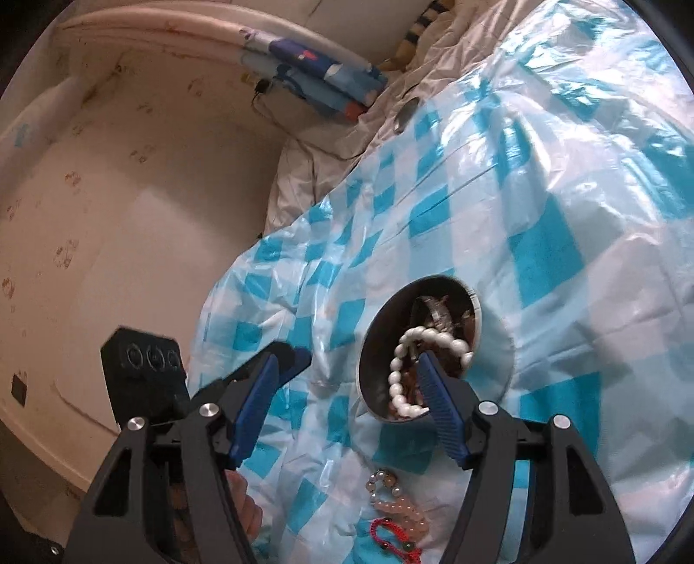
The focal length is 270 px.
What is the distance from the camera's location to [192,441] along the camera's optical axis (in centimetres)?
5.7

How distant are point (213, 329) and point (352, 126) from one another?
25.89 inches

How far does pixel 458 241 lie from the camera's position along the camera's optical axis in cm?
21.7

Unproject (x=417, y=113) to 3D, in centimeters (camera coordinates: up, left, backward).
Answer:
(34.2, -13.3, -42.1)

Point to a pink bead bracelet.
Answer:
[397, 503]

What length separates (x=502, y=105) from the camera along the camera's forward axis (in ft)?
0.64

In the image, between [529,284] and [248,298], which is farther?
[248,298]

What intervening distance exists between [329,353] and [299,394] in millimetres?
89

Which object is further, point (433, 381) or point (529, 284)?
point (529, 284)

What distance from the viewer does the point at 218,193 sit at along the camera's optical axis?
90.8cm

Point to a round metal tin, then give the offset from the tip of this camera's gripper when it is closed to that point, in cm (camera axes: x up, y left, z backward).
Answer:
(374, 347), offset (-0.5, -1.9, -6.7)

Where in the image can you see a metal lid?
(407, 113)

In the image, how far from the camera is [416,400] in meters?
0.15

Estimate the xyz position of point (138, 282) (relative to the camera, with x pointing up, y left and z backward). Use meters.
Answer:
(0.030, 0.709, -0.697)

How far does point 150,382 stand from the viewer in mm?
156

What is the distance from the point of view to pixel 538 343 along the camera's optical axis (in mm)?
116

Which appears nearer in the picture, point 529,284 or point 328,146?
point 529,284

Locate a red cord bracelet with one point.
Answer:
[390, 538]

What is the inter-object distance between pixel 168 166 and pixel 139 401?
1091 mm

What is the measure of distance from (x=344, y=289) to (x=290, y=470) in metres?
0.24

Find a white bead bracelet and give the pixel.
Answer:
(401, 382)

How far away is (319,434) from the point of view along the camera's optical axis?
28.4 centimetres
